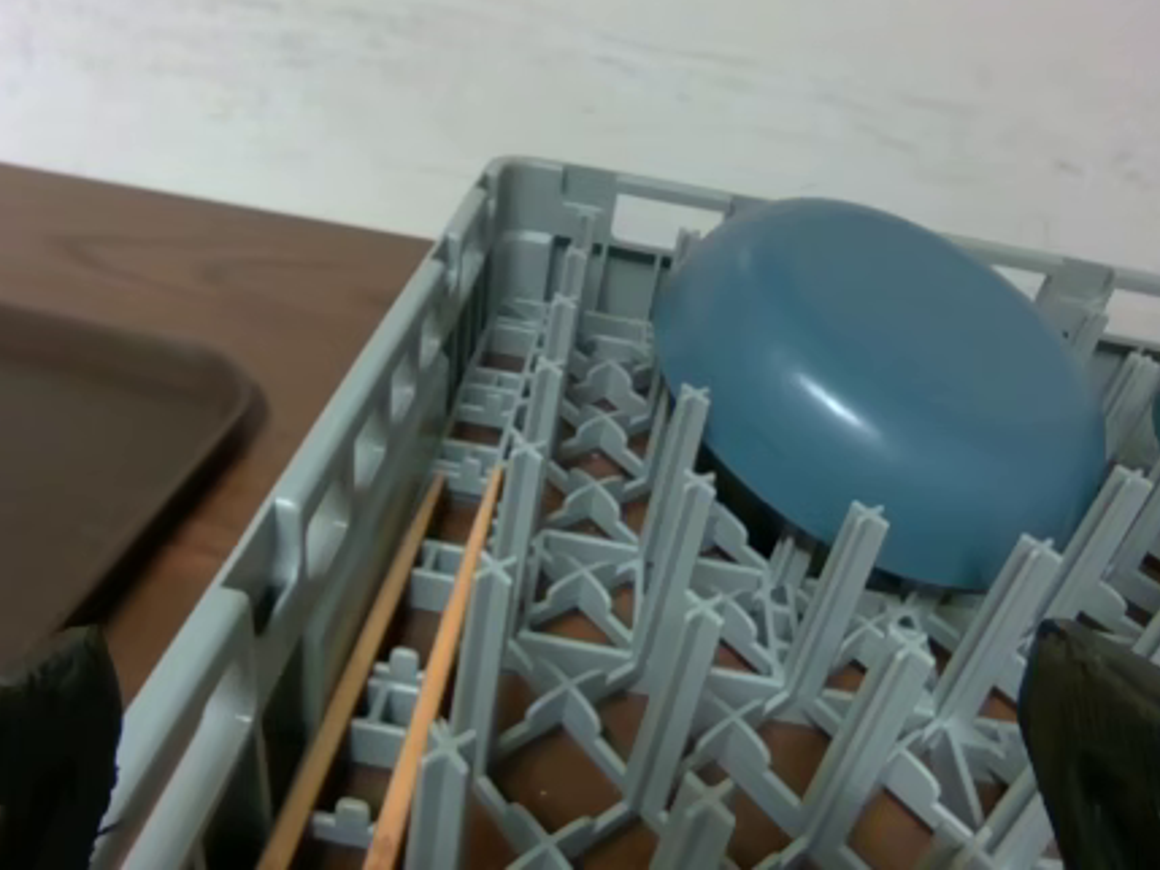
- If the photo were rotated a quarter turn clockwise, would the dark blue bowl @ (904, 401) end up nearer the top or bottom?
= bottom
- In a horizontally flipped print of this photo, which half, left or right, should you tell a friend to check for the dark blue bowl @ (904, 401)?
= left
